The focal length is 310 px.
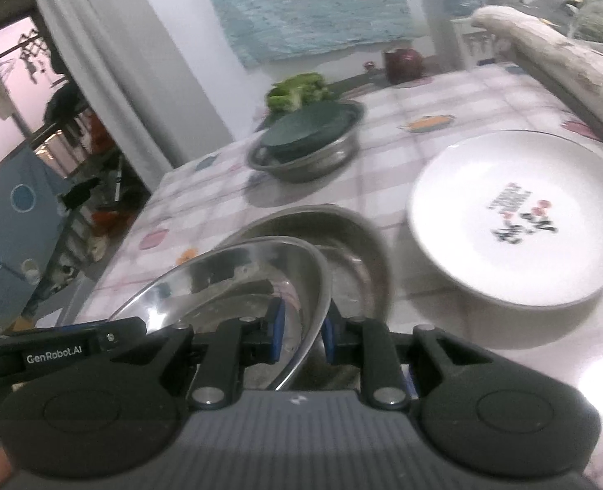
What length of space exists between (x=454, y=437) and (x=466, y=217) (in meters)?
0.22

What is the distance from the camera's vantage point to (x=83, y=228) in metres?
2.15

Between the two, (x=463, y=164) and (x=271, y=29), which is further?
(x=271, y=29)

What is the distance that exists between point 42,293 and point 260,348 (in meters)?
2.58

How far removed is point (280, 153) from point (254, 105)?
196.7 cm

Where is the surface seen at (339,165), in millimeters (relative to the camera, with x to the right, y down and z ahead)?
(47, -98, 367)

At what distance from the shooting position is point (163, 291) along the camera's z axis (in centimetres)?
20.7

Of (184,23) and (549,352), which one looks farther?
(184,23)

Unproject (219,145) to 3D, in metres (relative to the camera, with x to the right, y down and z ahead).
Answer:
(-0.527, -0.636, 1.862)

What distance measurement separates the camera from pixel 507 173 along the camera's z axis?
23.6 centimetres

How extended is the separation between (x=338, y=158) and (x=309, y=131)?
0.159 ft

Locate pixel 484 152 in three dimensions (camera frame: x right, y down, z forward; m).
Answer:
(0.173, -0.085, 0.243)

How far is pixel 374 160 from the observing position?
35.2 cm

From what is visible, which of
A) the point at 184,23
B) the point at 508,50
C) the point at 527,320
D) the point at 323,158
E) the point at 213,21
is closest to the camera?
the point at 527,320

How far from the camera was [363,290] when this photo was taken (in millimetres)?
214

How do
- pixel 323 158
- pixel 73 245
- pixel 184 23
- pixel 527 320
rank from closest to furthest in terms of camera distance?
pixel 527 320
pixel 323 158
pixel 184 23
pixel 73 245

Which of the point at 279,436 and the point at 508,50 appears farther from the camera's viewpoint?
the point at 508,50

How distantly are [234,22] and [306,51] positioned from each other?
0.58 metres

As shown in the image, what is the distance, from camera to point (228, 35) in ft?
6.00

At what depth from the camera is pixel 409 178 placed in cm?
30.1

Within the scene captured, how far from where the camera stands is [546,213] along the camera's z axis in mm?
188

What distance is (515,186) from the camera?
0.723ft

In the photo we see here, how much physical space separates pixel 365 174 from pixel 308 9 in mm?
1926
